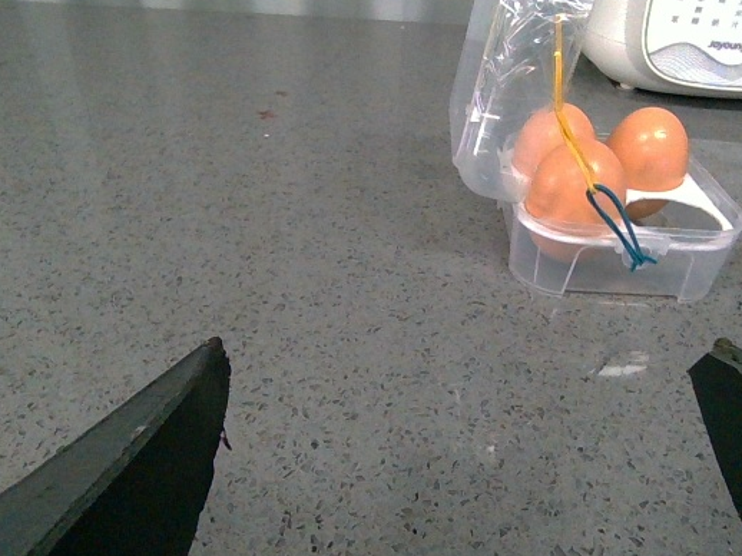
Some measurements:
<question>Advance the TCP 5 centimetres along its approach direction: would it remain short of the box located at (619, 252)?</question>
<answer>Yes.</answer>
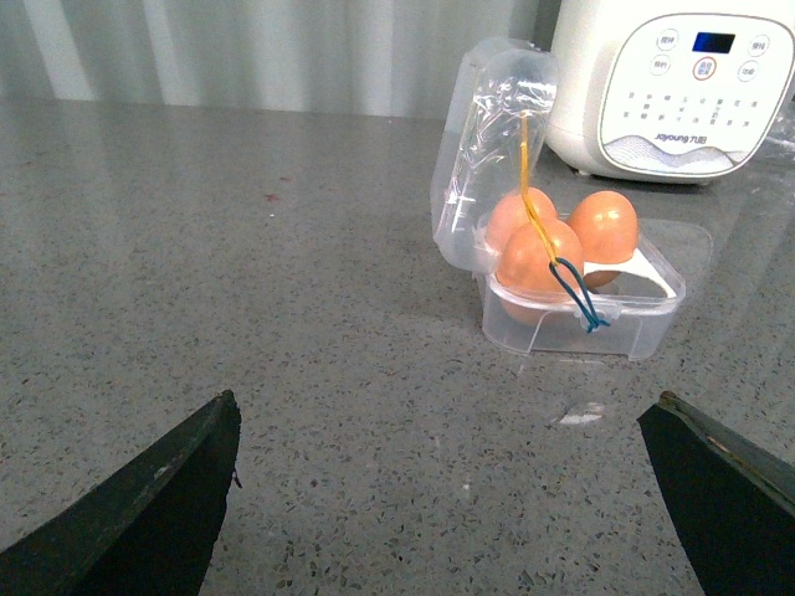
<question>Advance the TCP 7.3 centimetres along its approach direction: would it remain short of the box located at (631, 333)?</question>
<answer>Yes.</answer>
